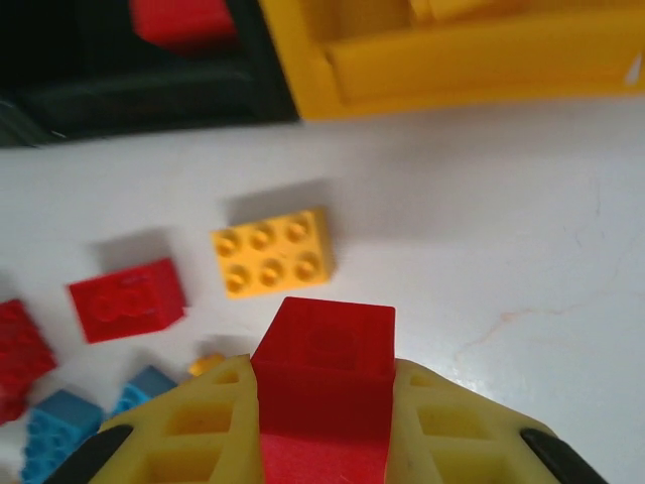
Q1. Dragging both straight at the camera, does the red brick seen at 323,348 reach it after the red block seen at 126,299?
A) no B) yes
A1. A

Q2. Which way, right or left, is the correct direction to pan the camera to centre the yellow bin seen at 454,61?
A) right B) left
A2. A

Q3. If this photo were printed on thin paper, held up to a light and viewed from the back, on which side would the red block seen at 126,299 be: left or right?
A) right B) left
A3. A

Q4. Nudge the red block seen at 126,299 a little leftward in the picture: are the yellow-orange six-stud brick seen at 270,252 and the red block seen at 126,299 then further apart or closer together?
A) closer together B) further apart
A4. B

